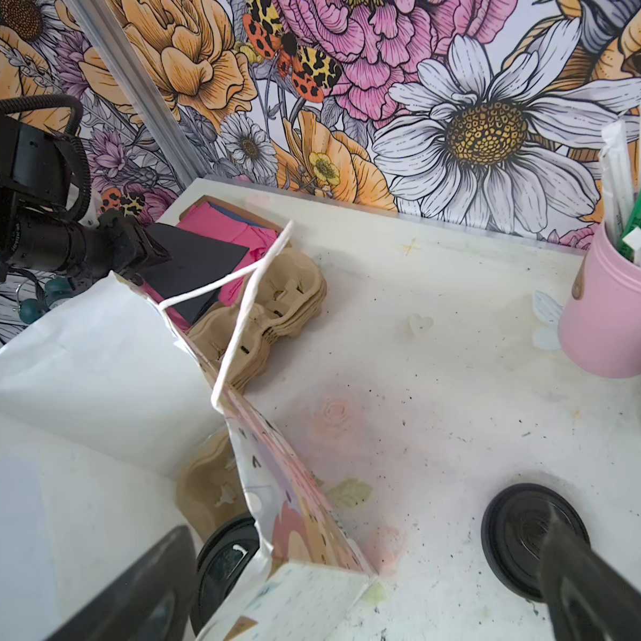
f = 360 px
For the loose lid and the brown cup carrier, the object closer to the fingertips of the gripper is the loose lid.
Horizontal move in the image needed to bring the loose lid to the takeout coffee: left.
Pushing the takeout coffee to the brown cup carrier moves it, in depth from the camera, farther
